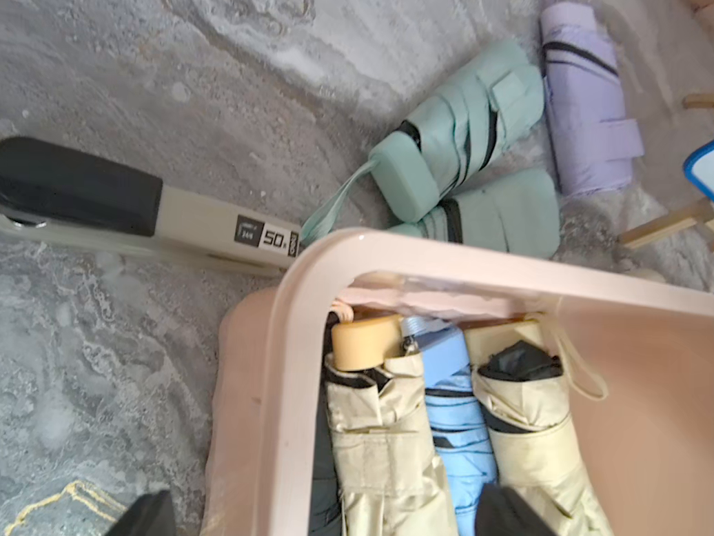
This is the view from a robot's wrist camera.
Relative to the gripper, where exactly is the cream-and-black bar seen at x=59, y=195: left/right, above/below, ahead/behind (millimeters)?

left by 103 mm; up by 23 mm; forward by 105 mm

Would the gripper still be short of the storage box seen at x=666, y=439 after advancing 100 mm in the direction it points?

yes

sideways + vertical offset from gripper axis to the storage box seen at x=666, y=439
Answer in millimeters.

right by 208 mm; down by 139 mm

